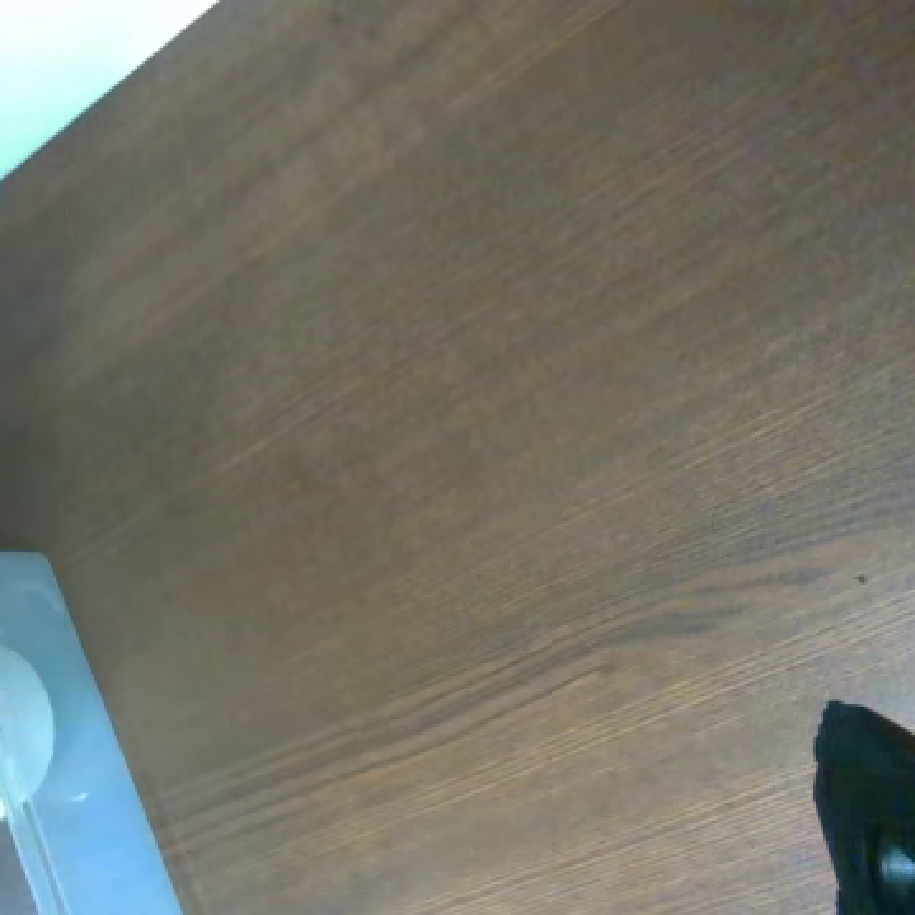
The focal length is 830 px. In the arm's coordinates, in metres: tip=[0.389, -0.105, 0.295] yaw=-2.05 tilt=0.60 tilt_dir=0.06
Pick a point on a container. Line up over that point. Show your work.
Container: at (69, 860)
Spot straight below the gripper: (606, 580)
Gap right in the picture ≈ -0.252 m
Gap up in the picture ≈ -0.140 m
Picture right, in the arm's axes = (cos(yaw), sin(yaw)) = (cos(-2.05), sin(-2.05)) = (-0.461, -0.887)
Picture up, in the arm's axes = (-sin(yaw), cos(yaw)) = (0.887, -0.461)
Move = gap right * picture right + gap up * picture up = -0.252 * (-0.461, -0.887) + (-0.140) * (0.887, -0.461) = (-0.008, 0.288) m
Goal = tip + move = (0.389, -0.105) + (-0.008, 0.288) = (0.381, 0.183) m
Distance to move = sqrt((-0.008)^2 + 0.288^2) = 0.288 m
Lined up before the move (within 0.02 m)? 0.288 >= 0.02, so no
